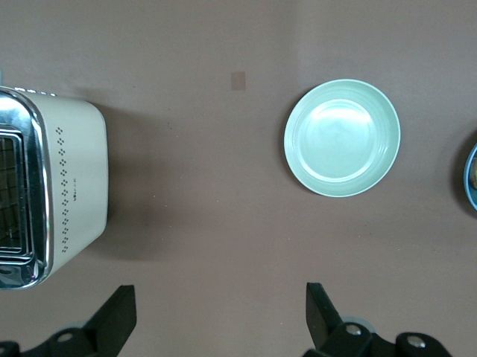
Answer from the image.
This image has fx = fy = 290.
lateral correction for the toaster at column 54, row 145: left
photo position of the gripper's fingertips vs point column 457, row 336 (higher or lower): higher
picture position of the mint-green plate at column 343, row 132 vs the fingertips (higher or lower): higher
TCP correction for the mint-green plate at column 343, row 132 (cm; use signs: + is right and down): (18.9, -11.9)
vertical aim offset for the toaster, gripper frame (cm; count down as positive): -9.0
